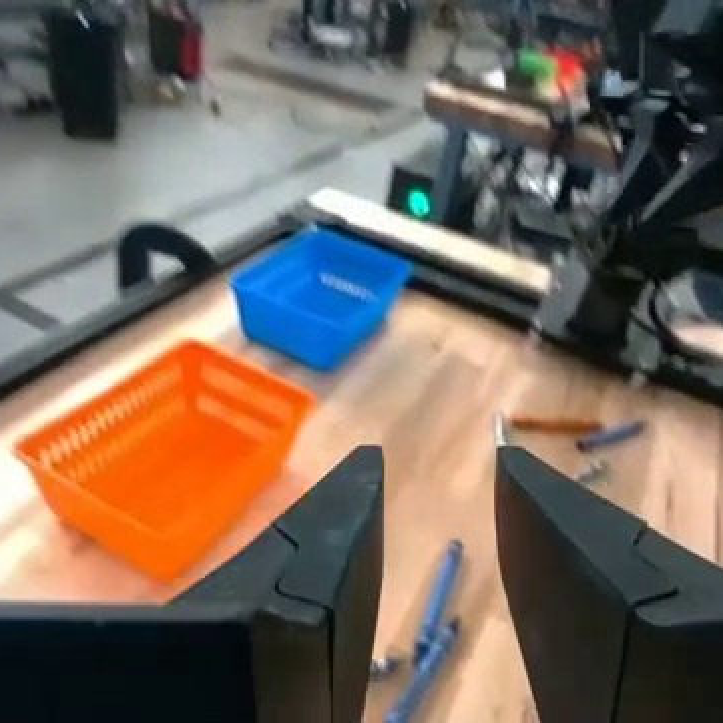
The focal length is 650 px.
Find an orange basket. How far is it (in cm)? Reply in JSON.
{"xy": [155, 460], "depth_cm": 44.3}
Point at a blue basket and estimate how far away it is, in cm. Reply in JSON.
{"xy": [316, 294], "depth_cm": 67.5}
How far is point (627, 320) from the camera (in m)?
0.64
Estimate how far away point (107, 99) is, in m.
3.26
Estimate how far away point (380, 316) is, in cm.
62.0
